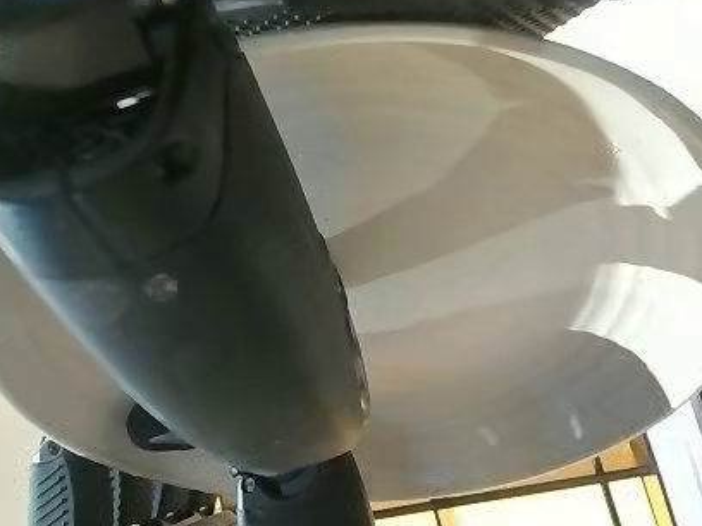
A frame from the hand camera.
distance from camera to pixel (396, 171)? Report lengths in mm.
About 118 millimetres from the camera.
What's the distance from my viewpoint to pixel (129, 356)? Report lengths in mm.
Roughly 66 millimetres from the viewpoint.
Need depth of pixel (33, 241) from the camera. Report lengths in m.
It's about 0.060 metres away.
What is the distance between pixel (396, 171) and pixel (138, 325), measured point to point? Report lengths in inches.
They're about 2.8 inches apart.
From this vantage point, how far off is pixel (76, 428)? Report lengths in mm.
It's 131 millimetres away.
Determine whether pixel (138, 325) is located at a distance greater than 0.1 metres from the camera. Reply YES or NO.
NO
